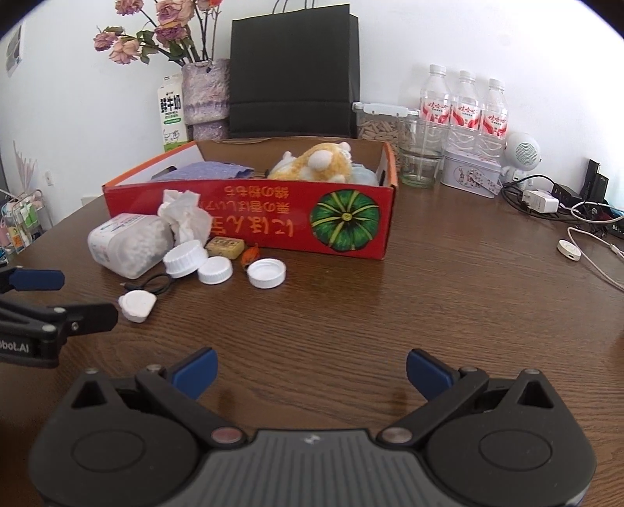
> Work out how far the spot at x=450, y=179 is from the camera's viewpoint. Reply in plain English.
The distance between the lens and the spot at x=450, y=179 is 0.449 meters.
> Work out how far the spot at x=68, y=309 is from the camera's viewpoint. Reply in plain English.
The distance between the lens and the spot at x=68, y=309 is 0.122 meters.
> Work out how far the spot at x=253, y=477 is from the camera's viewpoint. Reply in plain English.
The distance between the lens and the spot at x=253, y=477 is 0.043 meters.
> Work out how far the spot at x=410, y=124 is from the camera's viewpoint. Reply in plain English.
The distance between the lens and the spot at x=410, y=124 is 0.421 meters.
